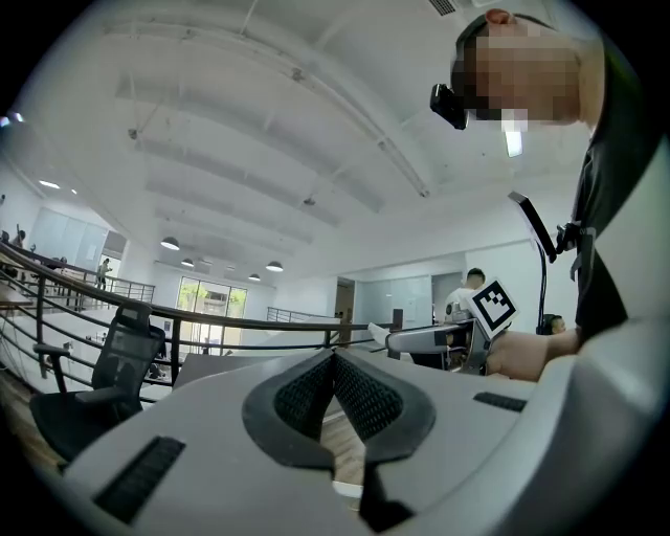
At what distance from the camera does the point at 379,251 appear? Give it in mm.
3694 mm, roughly.
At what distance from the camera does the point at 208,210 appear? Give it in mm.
3999 mm, roughly.
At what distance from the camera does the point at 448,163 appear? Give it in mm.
2078 mm, roughly.
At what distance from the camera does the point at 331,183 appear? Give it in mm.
3191 mm, roughly.
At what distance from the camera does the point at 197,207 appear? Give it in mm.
3800 mm, roughly.
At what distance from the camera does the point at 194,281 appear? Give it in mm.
5575 mm, roughly.
